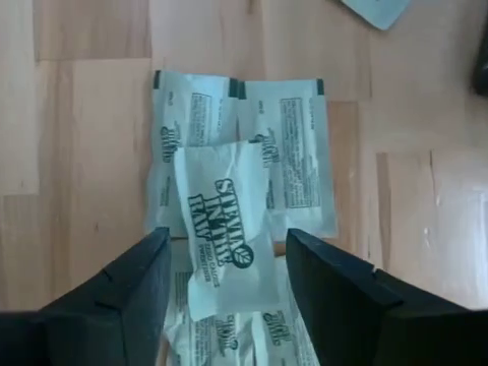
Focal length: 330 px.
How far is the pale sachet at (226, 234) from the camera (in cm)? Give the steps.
True span ≈ 6.3 cm
Opposite edges: (218, 146), (234, 312)
Apparent span = √((234 − 218)² + (312 − 146)²) = 167 px
Depth = focal length × true span ÷ apparent span = 330 × 6.3 ÷ 167 = 12.4 cm
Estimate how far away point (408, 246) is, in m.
0.133
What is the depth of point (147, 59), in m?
0.127
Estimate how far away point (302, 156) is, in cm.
13.0
